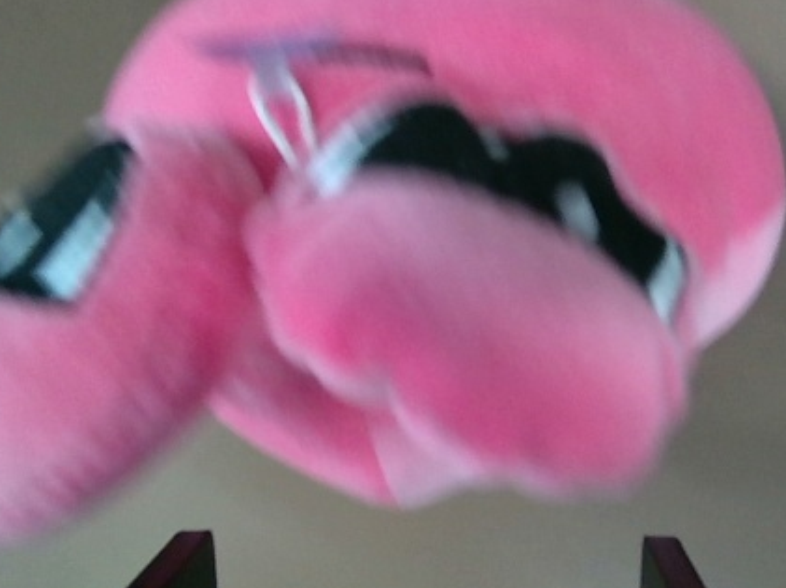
The toy located at (x=432, y=213) sits 10.7 cm from the gripper's fingertips.
